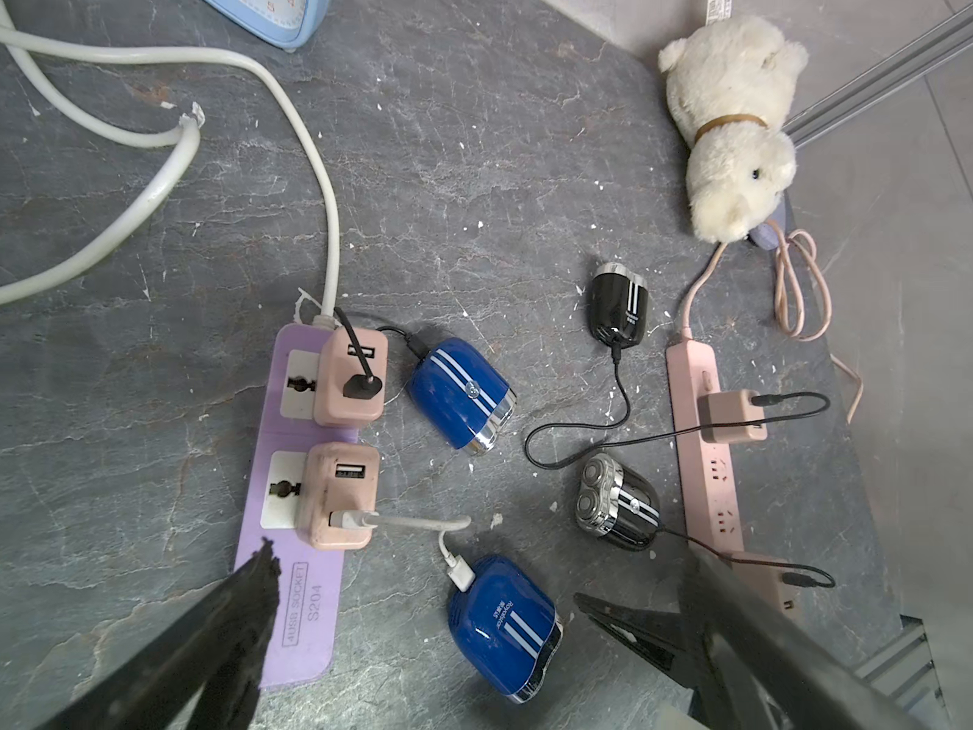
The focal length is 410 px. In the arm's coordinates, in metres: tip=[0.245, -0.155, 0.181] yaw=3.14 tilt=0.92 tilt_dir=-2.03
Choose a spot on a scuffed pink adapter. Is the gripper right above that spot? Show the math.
Scuffed pink adapter: at (338, 493)
Where the gripper would land: (366, 542)
Error right in the picture ≈ -0.014 m
Error up in the picture ≈ 0.019 m
Picture right, in the arm's axes = (cos(yaw), sin(yaw)) = (cos(3.14), sin(3.14)) = (-1.000, 0.002)
Picture up, in the arm's axes = (-sin(yaw), cos(yaw)) = (-0.002, -1.000)
Move = error right · picture right + error up · picture up = -0.014 · (-1.000, 0.002) + 0.019 · (-0.002, -1.000) = (0.014, -0.019) m
Goal = tip + move = (0.245, -0.155) + (0.014, -0.019) = (0.259, -0.174) m
Length of the move = √(0.014² + (-0.019)²) = 0.024 m
Lined up (within 0.02 m)? 0.024 ≥ 0.02, so no
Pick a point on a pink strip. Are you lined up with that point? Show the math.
Pink strip: at (712, 479)
Where the gripper would land: (366, 542)
Error right in the picture ≈ 0.326 m
Error up in the picture ≈ 0.030 m
Picture right, in the arm's axes = (cos(yaw), sin(yaw)) = (cos(3.14), sin(3.14)) = (-1.000, 0.002)
Picture up, in the arm's axes = (-sin(yaw), cos(yaw)) = (-0.002, -1.000)
Move = error right · picture right + error up · picture up = 0.326 · (-1.000, 0.002) + 0.030 · (-0.002, -1.000) = (-0.326, -0.029) m
Goal = tip + move = (0.245, -0.155) + (-0.326, -0.029) = (-0.081, -0.184) m
Length of the move = √((-0.326)² + (-0.029)²) = 0.327 m
Lined up (within 0.02 m)? 0.327 ≥ 0.02, so no
